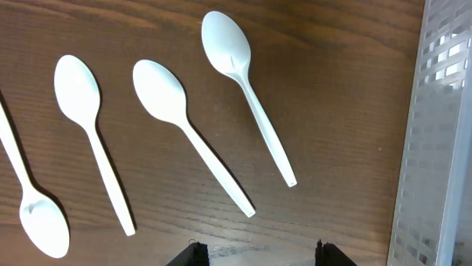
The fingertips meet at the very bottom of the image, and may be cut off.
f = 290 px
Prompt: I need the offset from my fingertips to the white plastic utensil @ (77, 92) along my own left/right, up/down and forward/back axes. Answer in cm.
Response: Left: 16.0 centimetres, up: 1.5 centimetres, forward: 17.6 centimetres.

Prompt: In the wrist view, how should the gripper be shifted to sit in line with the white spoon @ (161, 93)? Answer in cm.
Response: Left: 8.6 centimetres, up: 1.4 centimetres.

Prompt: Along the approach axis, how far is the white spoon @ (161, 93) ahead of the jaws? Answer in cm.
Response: 17.7 centimetres.

